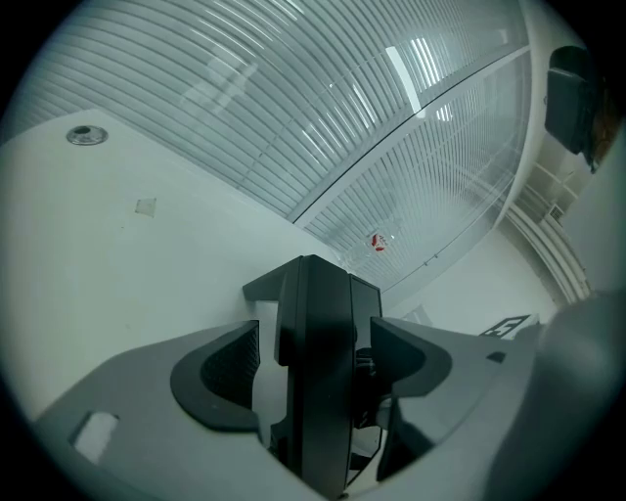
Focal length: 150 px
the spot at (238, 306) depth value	0.16 meters.
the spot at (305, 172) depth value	0.33 meters.
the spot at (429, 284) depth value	1.72 meters.
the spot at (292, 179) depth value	0.34 meters.
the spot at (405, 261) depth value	0.88 meters.
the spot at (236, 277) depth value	0.18 meters.
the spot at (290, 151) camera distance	0.29 meters.
